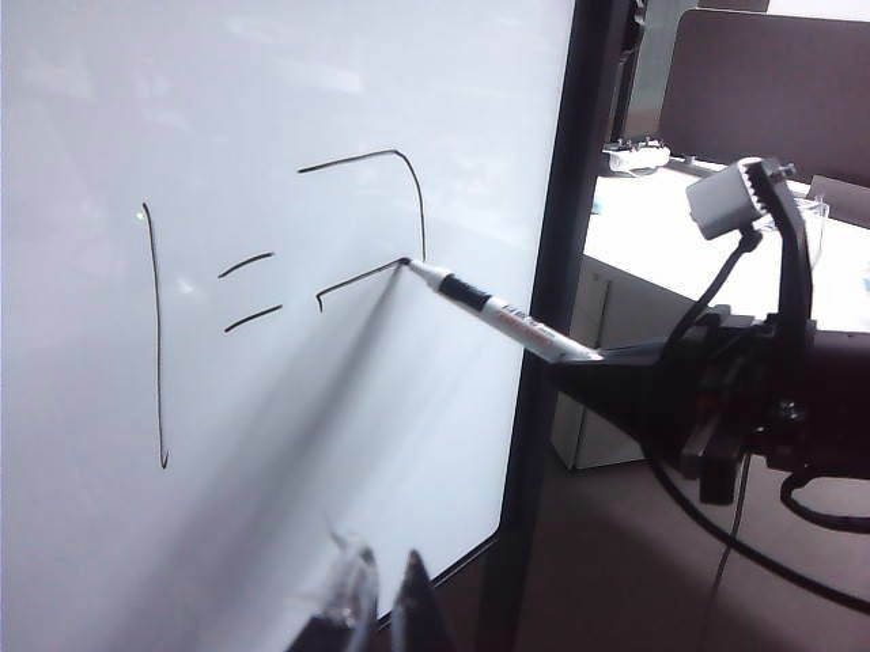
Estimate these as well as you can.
the whiteboard seen at 358,417 lateral offset from jaws (cm; count right as positive) = -4.7
left/right shift for the black post seen at 600,21 (cm; use signs: + is right) = 9.9
sideways move to the marker pen (cm; positive means right) = 5.4
axial distance tip to the marker pen (cm) = 20.8
fingertip plane to the whiteboard seen at 358,417 (cm) = 23.9
